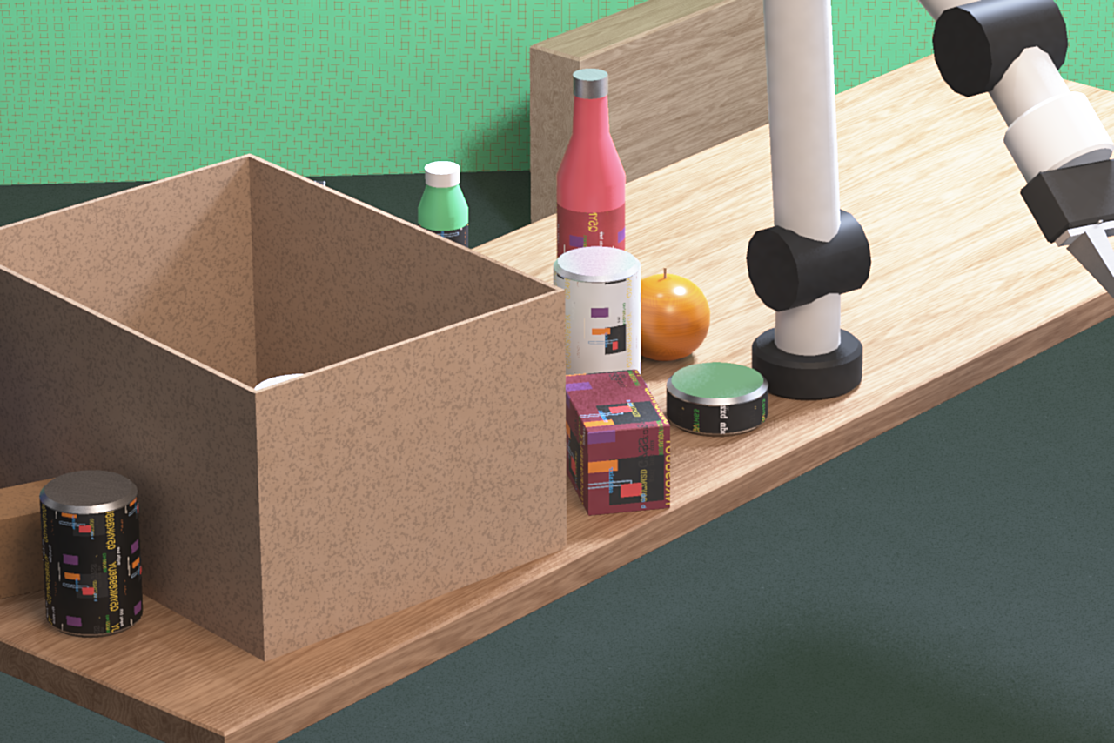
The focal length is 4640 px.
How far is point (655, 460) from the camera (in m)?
3.71
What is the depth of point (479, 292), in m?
3.65
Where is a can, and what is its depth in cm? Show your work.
Location: (91, 553)
Endpoints: (87, 470), (95, 637)
Apparent size = √((95 - 87)² + (637 - 470)²) = 167 px
Real size ≈ 12.7 cm
Depth = focal length × real size / apparent size = 4640 × 12.7 / 167 = 352.9 cm
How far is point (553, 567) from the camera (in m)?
3.63
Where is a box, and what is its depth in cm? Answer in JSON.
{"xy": [616, 443], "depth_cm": 369.4}
